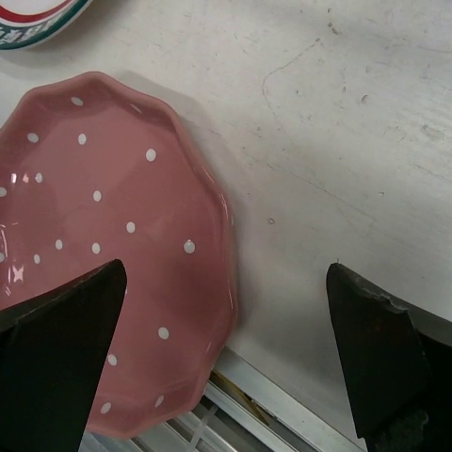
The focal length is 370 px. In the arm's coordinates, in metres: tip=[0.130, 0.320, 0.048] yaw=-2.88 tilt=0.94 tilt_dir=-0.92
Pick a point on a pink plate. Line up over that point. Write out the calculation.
Pink plate: pixel (96, 176)
Spot straight below the gripper: (259, 263)
Gap right in the picture: about -0.095 m
Gap up in the picture: about 0.045 m
Picture right, in the arm's axes = (cos(yaw), sin(yaw)) = (cos(-2.88), sin(-2.88)) = (-0.966, -0.259)
Picture up, in the arm's axes = (-sin(yaw), cos(yaw)) = (0.259, -0.966)
Move = gap right * picture right + gap up * picture up = -0.095 * (-0.966, -0.259) + 0.045 * (0.259, -0.966) = (0.103, -0.019) m
Goal = tip + move = (0.130, 0.320) + (0.103, -0.019) = (0.233, 0.301) m
Length of the move = sqrt(0.103^2 + (-0.019)^2) = 0.105 m
Lined up already (within 0.02 m)? 0.105 >= 0.02, so no
